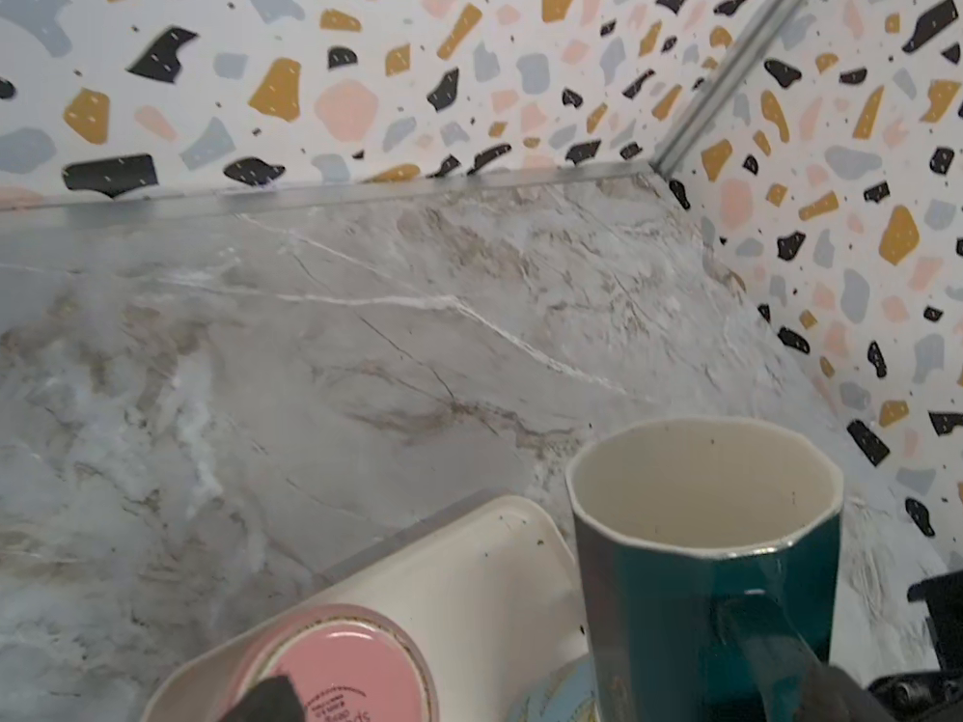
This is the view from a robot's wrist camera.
To grasp the teal mug, the jaws have to slide right.
In the gripper's forward direction, the gap from the tips to the teal mug measures 2.5 in.
